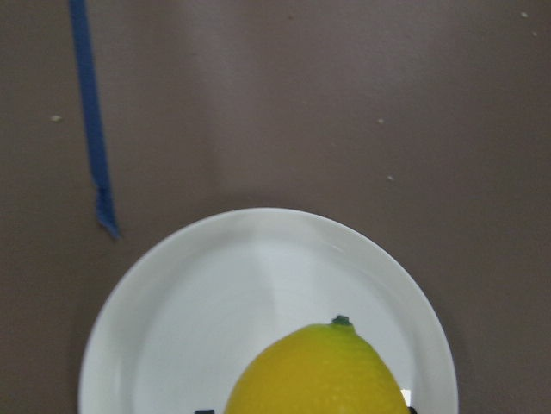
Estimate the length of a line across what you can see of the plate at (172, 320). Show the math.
Actual size: about 18.4 cm
Opposite edges: (101, 310), (433, 310)
Size in the image = 433 - 101 = 332 px
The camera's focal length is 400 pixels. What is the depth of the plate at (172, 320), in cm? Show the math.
Depth = focal length * actual size / size in the image = 400 * 18.4 / 332 = 22.2 cm
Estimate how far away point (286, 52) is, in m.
0.253
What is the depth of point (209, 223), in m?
0.226
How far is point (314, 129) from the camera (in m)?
0.249
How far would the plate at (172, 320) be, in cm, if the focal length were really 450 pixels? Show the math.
Depth = focal length * actual size / size in the image = 450 * 18.4 / 332 = 24.9 cm
